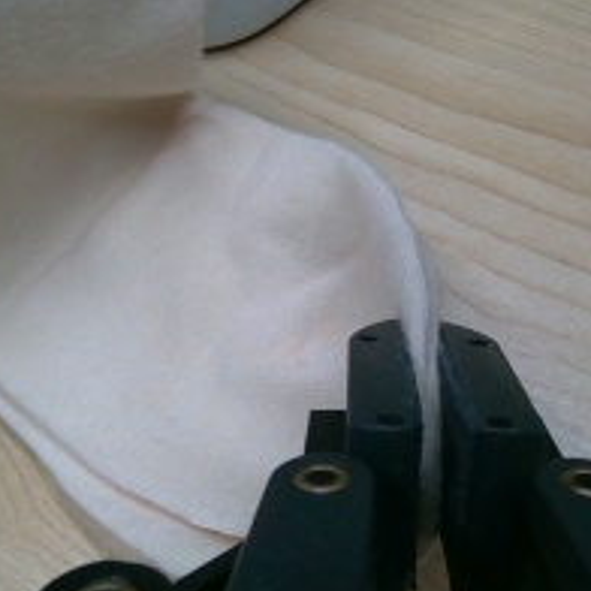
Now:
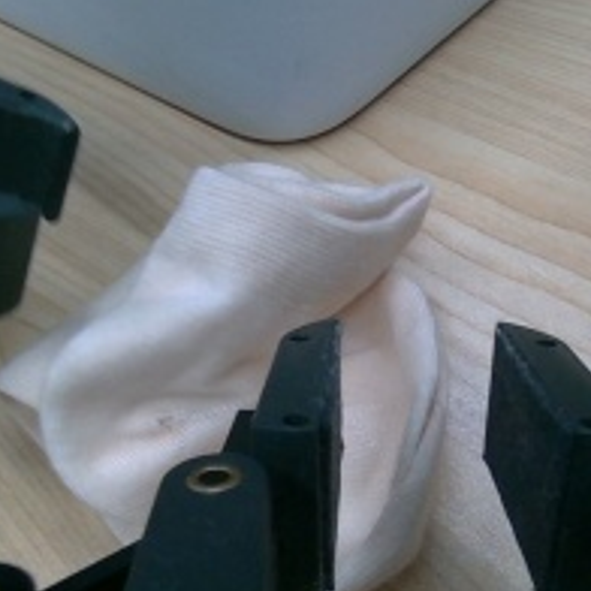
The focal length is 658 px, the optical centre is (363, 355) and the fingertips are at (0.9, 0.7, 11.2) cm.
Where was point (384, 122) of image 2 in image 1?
[308, 26]
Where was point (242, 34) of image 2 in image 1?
out of view
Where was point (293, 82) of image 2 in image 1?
out of view
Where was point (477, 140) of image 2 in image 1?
[405, 40]
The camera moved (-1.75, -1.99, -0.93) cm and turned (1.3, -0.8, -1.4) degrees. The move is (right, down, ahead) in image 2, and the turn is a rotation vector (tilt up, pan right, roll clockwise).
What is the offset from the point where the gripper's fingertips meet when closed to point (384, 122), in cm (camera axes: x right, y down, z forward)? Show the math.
Same point in image 1: (308, 26)
Lens distortion: small
With the camera's turn undone = (308, 26) rotated by (-1.3, 0.8, 1.4) degrees = (326, 44)
Parallax in y = 44 − 122 = -78 px
Pixels from centre = 44 − 355 = -311 px
Depth = (focal length × move down − pixels from centre × move ahead) ÷ parallax = (658 × (-1.99) − (-311) × (-0.93)) ÷ (-78) = (-1309.42 − 289.23) ÷ (-78) = -1598.65 ÷ (-78) = 20.5 cm
Right of the camera = (x − centre x) × depth ÷ focal length = (384 − 363) × 20.5 ÷ 658 = 0.7 cm
Down from the camera = (y − centre y) × depth ÷ focal length = (122 − 355) × 20.5 ÷ 658 = -7.3 cm
From the fingertips = (right, down, depth) − fingertips = (0.7, -7.3, 20.5) − (0.9, 0.7, 11.2) = (-0.2, -8.0, 9.3) cm
Is that point where the fingertips would close? no
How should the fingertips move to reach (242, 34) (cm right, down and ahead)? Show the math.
Same point in image 1: out of view, so can't triangulate
Estimated depth ≈ 16.7 cm
Right of the camera = (x − centre x) × depth ÷ focal length = (242 − 363) × 16.7 ÷ 658 = -3.1 cm
Down from the camera = (y − centre y) × depth ÷ focal length = (34 − 355) × 16.7 ÷ 658 = -8.1 cm
From the fingertips = (right, down, depth) − fingertips = (-3.1, -8.1, 16.7) − (0.9, 0.7, 11.2) = (-4.0, -8.8, 5.5) cm
Is that point where the fingertips would close? no
